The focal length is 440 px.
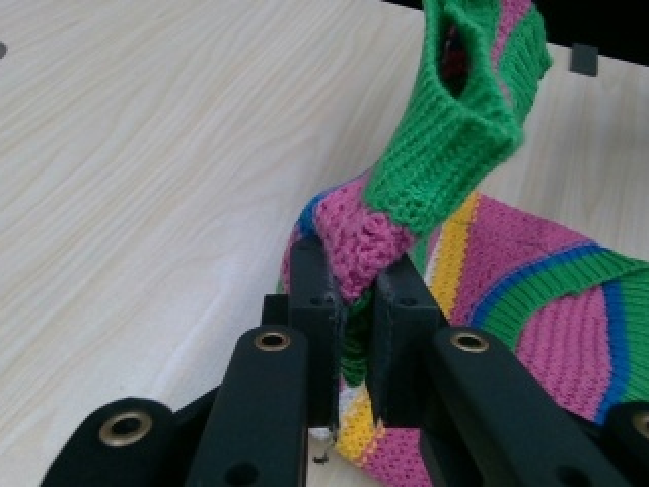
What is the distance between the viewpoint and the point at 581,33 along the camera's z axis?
431mm

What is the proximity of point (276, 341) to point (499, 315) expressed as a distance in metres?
0.16

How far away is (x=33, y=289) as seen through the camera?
208 mm

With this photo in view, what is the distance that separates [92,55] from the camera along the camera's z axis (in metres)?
0.33

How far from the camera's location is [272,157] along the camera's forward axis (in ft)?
0.90

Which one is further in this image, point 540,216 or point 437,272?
point 540,216

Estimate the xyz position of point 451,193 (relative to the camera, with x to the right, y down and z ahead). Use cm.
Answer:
(2.7, -1.1, 9.4)

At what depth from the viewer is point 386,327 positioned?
81mm

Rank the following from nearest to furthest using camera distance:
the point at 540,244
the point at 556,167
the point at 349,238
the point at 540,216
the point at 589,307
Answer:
the point at 349,238
the point at 589,307
the point at 540,244
the point at 540,216
the point at 556,167

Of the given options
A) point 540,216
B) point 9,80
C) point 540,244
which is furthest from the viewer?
point 9,80

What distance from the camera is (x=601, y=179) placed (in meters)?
0.28

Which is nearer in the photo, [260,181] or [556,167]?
[260,181]

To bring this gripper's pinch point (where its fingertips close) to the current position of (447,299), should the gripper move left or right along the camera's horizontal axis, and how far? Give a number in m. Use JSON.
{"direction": "right", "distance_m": 0.055}

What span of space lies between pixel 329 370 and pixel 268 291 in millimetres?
139

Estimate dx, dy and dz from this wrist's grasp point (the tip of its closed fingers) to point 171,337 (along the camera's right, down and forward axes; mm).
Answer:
(-74, 36, 84)

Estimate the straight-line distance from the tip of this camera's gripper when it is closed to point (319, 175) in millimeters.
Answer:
161

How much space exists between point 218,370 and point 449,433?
14.1 centimetres

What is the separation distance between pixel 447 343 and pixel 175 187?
217mm

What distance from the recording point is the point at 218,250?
22.9 cm

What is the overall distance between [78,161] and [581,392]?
0.955 ft

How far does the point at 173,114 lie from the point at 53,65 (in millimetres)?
115

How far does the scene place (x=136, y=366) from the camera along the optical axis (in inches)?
7.42

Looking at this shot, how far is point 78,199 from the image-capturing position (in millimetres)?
244

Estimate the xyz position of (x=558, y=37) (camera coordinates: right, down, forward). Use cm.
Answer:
(22.6, -19.9, 43.4)

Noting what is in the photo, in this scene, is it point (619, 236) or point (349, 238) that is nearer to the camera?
point (349, 238)

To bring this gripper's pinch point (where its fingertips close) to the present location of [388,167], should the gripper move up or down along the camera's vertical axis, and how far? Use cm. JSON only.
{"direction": "up", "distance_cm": 2.4}

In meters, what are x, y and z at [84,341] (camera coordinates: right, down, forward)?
(-0.109, 0.045, 0.194)
